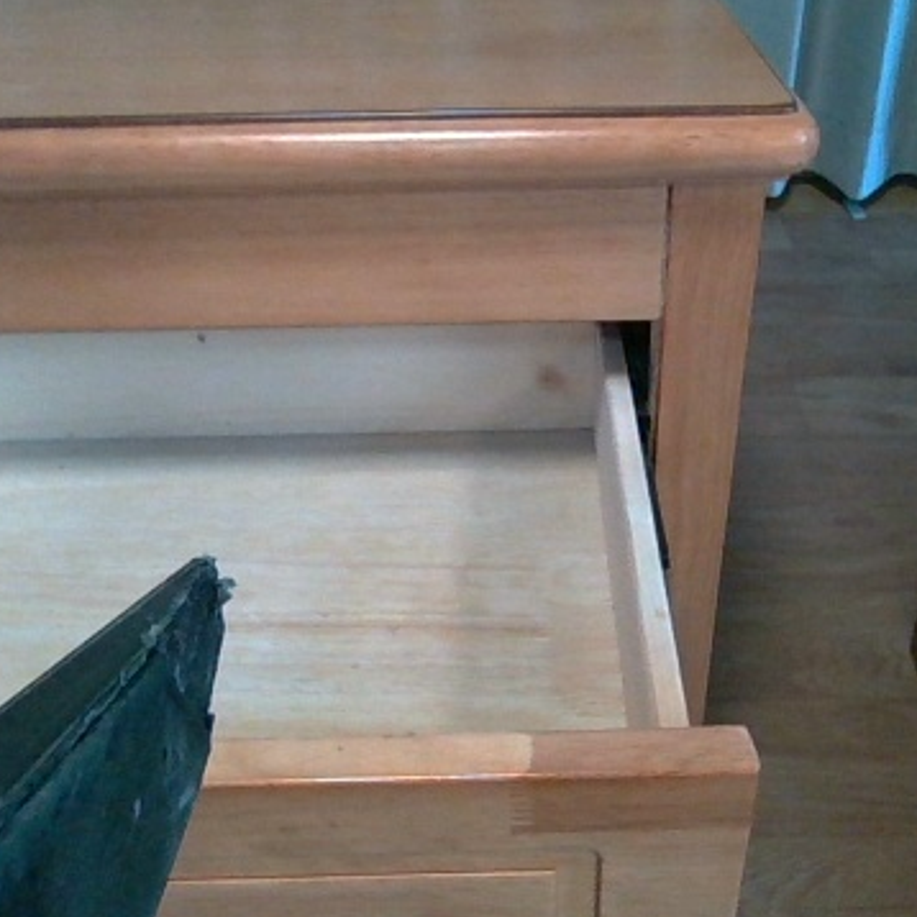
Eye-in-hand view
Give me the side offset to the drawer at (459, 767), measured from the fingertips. About 1.0 inches left, I think.
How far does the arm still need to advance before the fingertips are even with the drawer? Something like 3.4 inches.
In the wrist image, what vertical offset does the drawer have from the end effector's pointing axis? Just 5.5 inches down.
